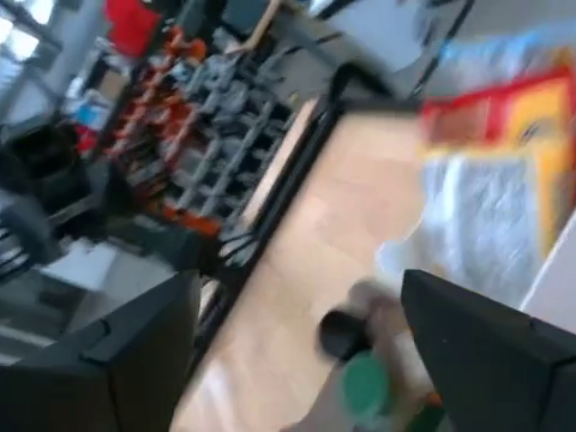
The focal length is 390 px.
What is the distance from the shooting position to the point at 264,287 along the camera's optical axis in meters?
0.668

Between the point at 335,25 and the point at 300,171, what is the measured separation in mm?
1681

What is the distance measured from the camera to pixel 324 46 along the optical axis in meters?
2.659

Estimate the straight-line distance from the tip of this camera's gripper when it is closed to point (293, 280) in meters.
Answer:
0.504

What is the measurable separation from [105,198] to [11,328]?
5.329 m

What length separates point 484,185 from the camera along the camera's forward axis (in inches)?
11.10

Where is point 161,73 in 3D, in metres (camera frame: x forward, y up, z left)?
(2.069, 0.773, 0.691)

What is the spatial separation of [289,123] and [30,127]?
6.945ft

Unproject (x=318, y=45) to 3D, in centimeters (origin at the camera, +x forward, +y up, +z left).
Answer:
(261.9, 114.4, -20.0)

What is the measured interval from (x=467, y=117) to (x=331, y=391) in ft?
0.947

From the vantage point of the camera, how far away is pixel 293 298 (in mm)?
584

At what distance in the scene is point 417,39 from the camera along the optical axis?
6.930 feet

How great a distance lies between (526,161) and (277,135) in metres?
2.171

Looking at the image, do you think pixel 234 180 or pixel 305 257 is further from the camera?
pixel 234 180

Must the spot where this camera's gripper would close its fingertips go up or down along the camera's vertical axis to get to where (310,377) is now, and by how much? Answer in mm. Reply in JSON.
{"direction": "down", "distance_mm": 181}

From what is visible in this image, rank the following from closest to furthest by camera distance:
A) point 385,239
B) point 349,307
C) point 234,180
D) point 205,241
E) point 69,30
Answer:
point 349,307 → point 385,239 → point 205,241 → point 234,180 → point 69,30

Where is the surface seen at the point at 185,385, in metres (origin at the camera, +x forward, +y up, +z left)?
(0.744, -0.334, 0.202)

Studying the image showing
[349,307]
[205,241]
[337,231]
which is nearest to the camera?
[349,307]

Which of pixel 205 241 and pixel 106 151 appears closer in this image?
pixel 205 241

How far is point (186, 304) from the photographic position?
0.296 feet

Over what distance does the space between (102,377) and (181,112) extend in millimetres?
2283

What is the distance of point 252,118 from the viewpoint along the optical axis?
7.596 ft

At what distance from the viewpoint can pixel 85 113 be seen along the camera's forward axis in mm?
2069

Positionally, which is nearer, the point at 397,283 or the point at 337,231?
the point at 397,283

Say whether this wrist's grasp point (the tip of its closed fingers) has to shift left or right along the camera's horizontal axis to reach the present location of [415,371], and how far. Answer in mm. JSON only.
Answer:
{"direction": "right", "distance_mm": 82}

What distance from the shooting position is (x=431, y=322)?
9.3cm

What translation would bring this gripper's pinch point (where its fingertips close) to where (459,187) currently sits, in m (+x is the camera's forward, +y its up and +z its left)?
(0.187, 0.040, -0.123)
